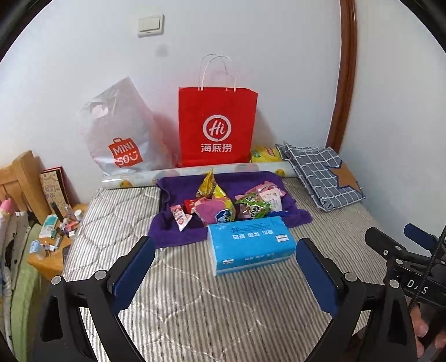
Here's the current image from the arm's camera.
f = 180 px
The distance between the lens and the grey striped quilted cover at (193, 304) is 25 cm.
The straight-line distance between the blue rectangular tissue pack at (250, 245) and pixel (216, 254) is 6 cm.
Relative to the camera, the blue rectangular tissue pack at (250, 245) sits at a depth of 29 cm.
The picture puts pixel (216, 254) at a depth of 28 cm.
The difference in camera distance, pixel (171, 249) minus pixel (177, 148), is -32 cm.
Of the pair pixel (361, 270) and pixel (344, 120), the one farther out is pixel (344, 120).
